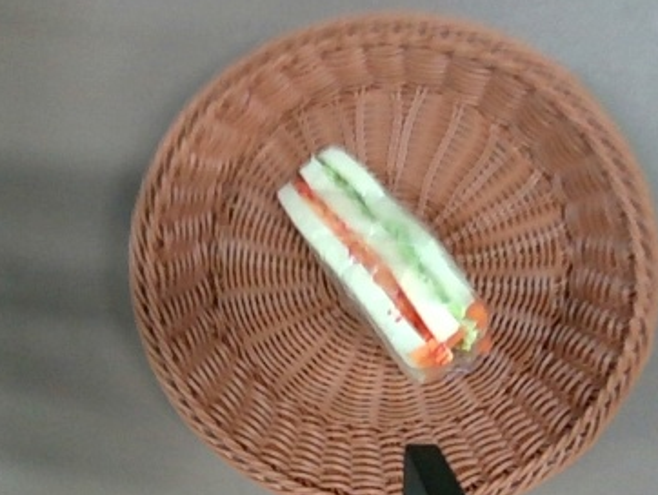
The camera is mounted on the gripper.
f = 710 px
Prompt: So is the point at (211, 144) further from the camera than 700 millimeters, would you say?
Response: no

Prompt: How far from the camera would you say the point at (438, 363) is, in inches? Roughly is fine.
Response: It's roughly 13 inches from the lens.

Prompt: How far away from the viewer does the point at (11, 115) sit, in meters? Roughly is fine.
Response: 0.45 meters, roughly.

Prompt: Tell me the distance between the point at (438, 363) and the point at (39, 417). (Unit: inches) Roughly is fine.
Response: Around 13 inches.

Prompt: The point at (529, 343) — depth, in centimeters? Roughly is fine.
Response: It's 44 centimeters away.

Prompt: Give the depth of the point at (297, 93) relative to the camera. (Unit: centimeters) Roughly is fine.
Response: Approximately 40 centimeters.

